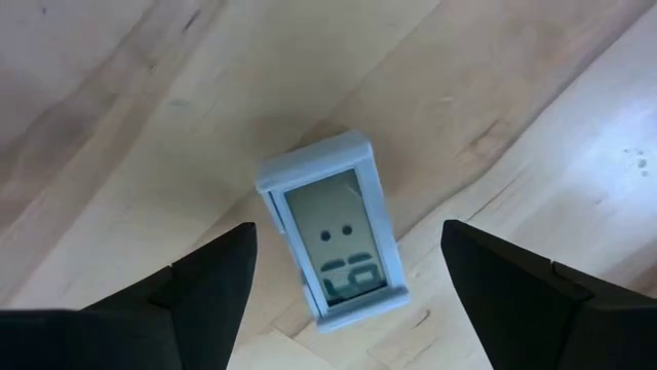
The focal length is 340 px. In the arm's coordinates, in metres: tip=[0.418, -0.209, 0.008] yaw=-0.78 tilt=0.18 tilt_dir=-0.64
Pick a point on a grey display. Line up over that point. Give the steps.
Grey display: at (334, 231)
Going straight down, the gripper lands at: (359, 239)
Error right in the image ≈ -0.009 m
Error up in the image ≈ 0.005 m
Image right, in the arm's axes = (cos(yaw), sin(yaw)) = (cos(-0.78), sin(-0.78)) = (0.711, -0.703)
Image up, in the arm's axes = (-sin(yaw), cos(yaw)) = (0.703, 0.711)
Move = error right × image right + error up × image up = -0.009 × (0.711, -0.703) + 0.005 × (0.703, 0.711) = (-0.003, 0.010) m
Target = tip + move = (0.418, -0.209) + (-0.003, 0.010) = (0.415, -0.199) m
Length of the move = √((-0.003)² + 0.010²) = 0.010 m
Lined up already (within 0.02 m)? 0.010 < 0.02, so yes
